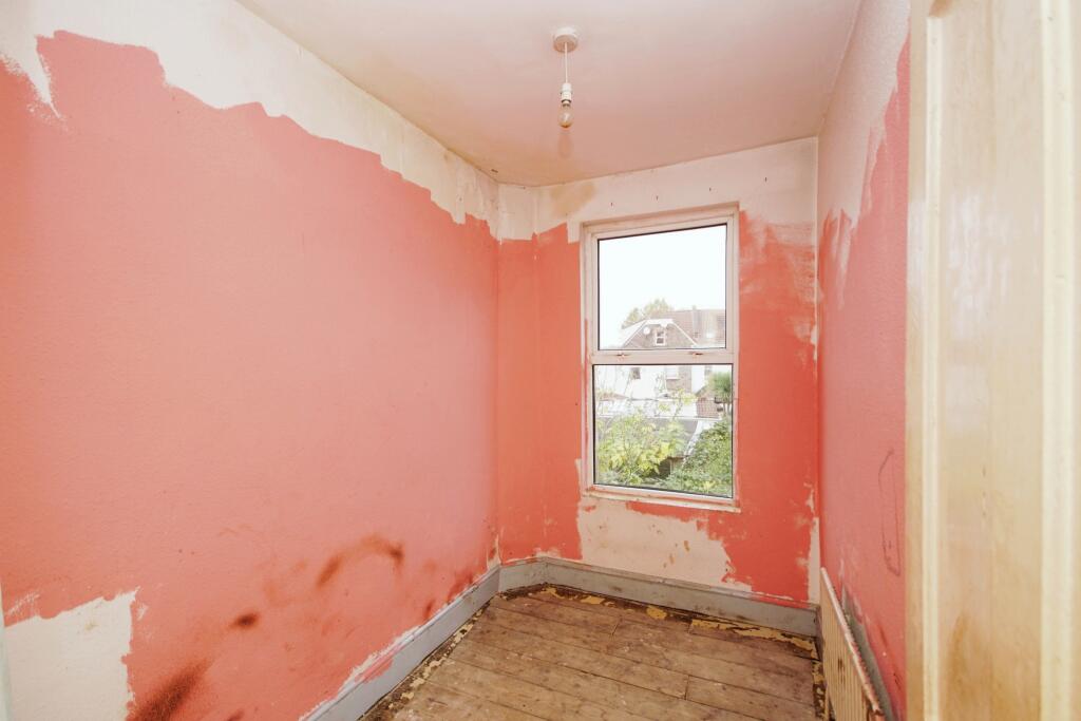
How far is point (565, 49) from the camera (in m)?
1.470
